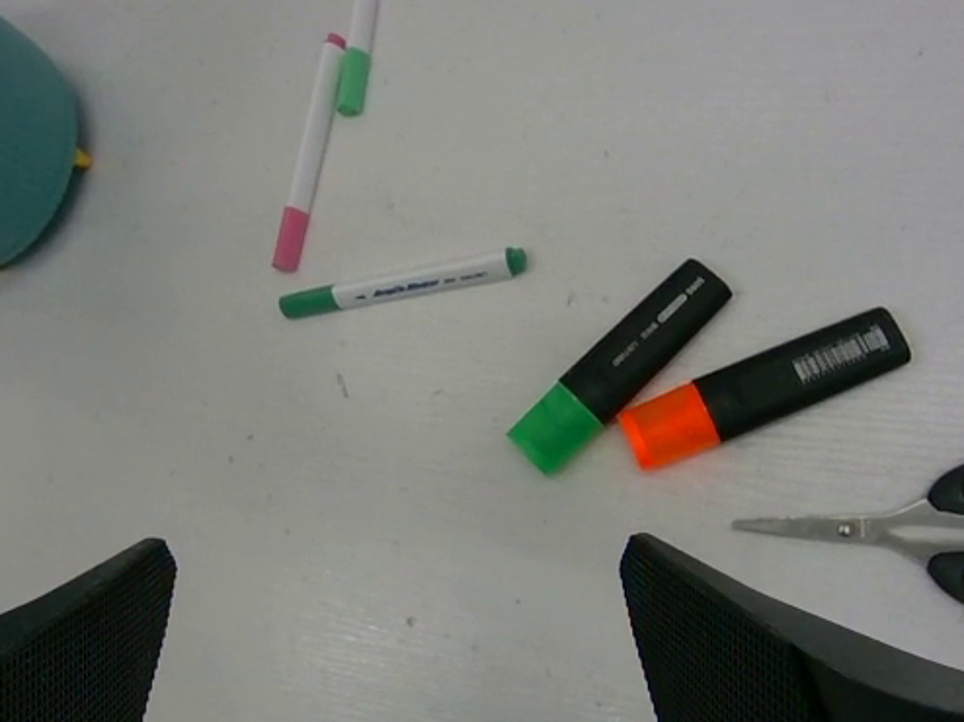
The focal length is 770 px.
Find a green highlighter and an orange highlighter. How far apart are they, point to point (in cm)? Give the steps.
Green highlighter: pixel (623, 365), depth ≈ 30.9 cm
Orange highlighter: pixel (765, 385), depth ≈ 29.0 cm
Difference across the image ≈ 5.0 cm
Depth difference = 30.9 − 29.0 = 1.9 cm
Distance = √(difference across the image² + depth difference²) = √(5.0² + 1.9²) = 5.3 cm
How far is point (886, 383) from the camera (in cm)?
28.6
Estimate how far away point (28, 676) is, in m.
0.092
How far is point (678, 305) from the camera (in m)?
0.305
